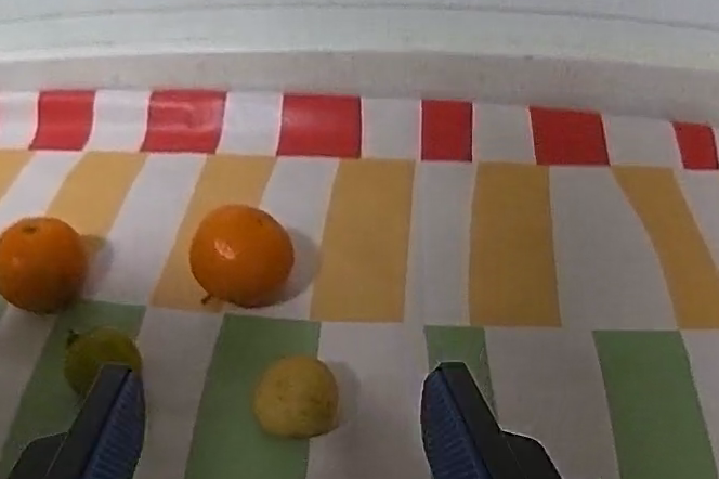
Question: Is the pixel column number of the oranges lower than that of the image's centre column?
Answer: yes

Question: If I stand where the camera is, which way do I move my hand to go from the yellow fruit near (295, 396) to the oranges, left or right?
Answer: left

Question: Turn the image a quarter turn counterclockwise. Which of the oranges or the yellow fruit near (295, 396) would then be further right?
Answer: the yellow fruit

